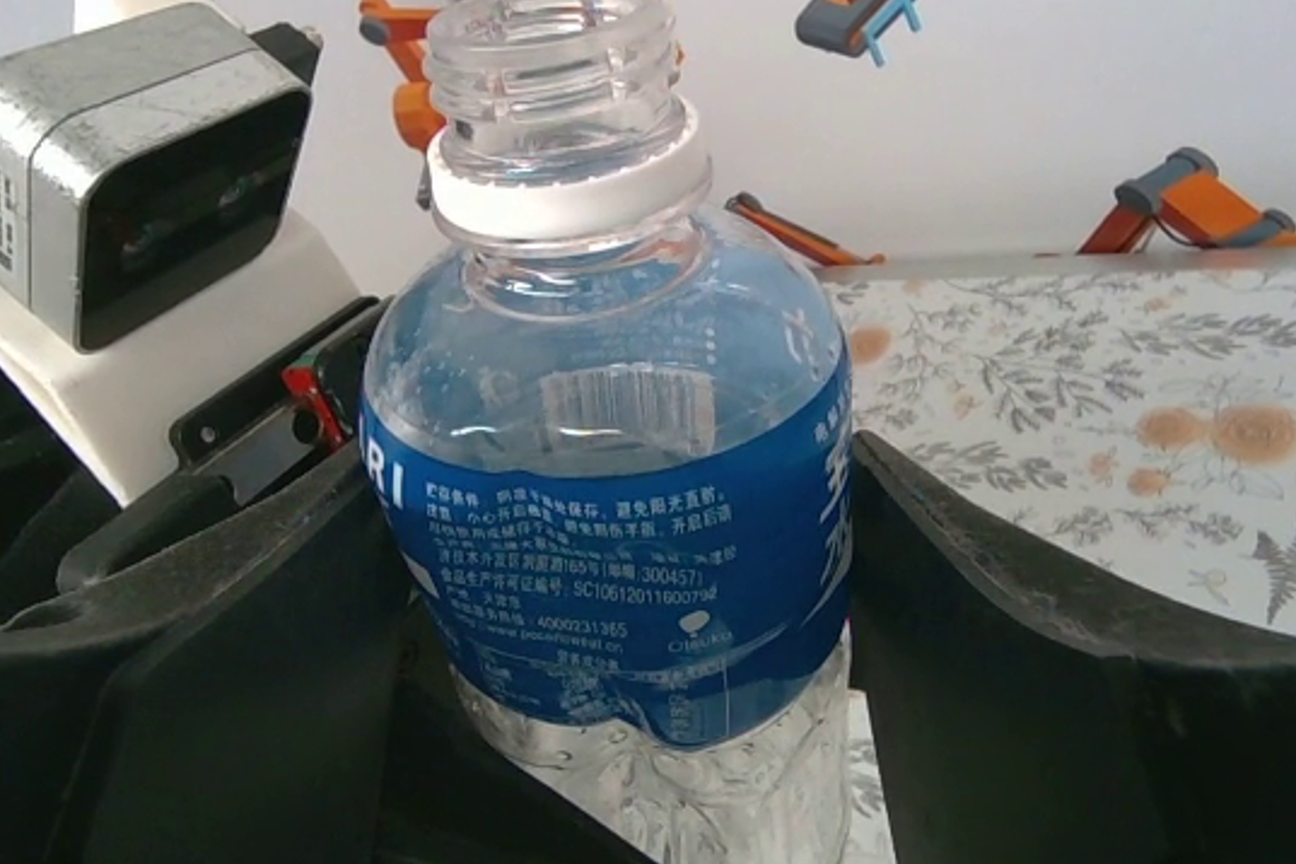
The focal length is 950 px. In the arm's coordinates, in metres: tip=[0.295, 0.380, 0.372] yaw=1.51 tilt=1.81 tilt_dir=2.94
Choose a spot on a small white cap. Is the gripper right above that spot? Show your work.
Small white cap: at (498, 211)
Where the gripper would land: below the picture
Offset right in the picture ≈ 0.014 m
Offset up in the picture ≈ -0.023 m, ignoring height (the point only appears above the landing spot because of the viewpoint)
Picture right, in the arm's axes = (cos(yaw), sin(yaw)) = (cos(1.51), sin(1.51)) = (0.061, 0.998)
Picture up, in the arm's axes = (-sin(yaw), cos(yaw)) = (-0.998, 0.061)
Move = offset right × picture right + offset up × picture up = 0.014 × (0.061, 0.998) + (-0.023) × (-0.998, 0.061) = (0.024, 0.013) m
Goal = tip + move = (0.295, 0.380) + (0.024, 0.013) = (0.319, 0.393) m
Length of the move = √(0.024² + 0.013²) = 0.027 m
Lined up (within 0.02 m)? 0.027 ≥ 0.02, so no
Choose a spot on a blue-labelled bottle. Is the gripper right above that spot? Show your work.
Blue-labelled bottle: at (604, 425)
Where the gripper would land: below the picture
Offset right in the picture ≈ 0.015 m
Offset up in the picture ≈ -0.035 m, ignoring height (the point only appears above the landing spot because of the viewpoint)
Picture right, in the arm's axes = (cos(yaw), sin(yaw)) = (cos(1.51), sin(1.51)) = (0.061, 0.998)
Picture up, in the arm's axes = (-sin(yaw), cos(yaw)) = (-0.998, 0.061)
Move = offset right × picture right + offset up × picture up = 0.015 × (0.061, 0.998) + (-0.035) × (-0.998, 0.061) = (0.036, 0.013) m
Goal = tip + move = (0.295, 0.380) + (0.036, 0.013) = (0.331, 0.393) m
Length of the move = √(0.036² + 0.013²) = 0.038 m
Lined up (within 0.02 m)? 0.038 ≥ 0.02, so no
